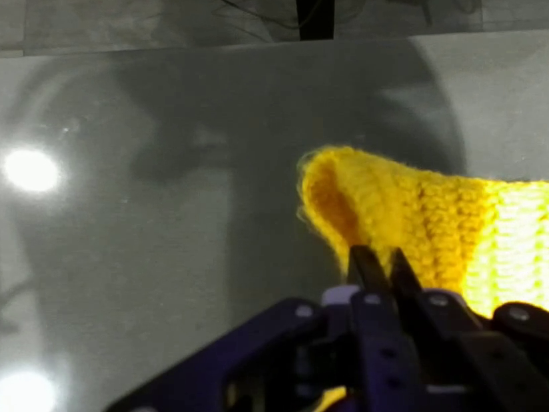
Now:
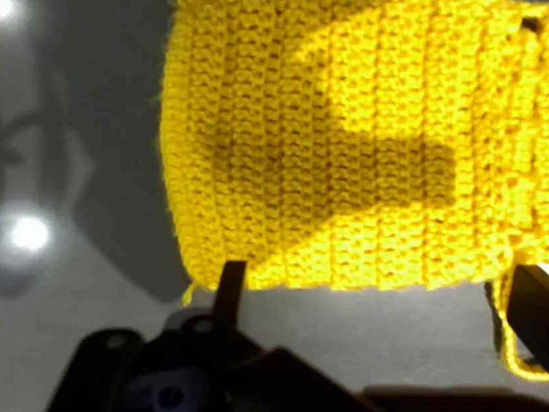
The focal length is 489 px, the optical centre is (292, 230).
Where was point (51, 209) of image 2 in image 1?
hidden
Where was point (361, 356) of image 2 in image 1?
out of view
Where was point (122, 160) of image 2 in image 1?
hidden
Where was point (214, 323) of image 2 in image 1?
on the gripper
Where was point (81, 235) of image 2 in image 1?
out of view
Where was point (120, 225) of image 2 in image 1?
out of view
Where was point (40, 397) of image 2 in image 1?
out of view
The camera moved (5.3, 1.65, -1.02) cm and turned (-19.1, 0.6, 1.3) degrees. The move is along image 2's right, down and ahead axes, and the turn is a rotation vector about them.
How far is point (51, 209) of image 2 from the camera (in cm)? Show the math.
Same point in image 1: hidden, so can't triangulate
Estimated depth ≈ 29.8 cm
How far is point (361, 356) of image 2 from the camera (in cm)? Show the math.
Same point in image 1: out of view, so can't triangulate
Estimated depth ≈ 30.5 cm
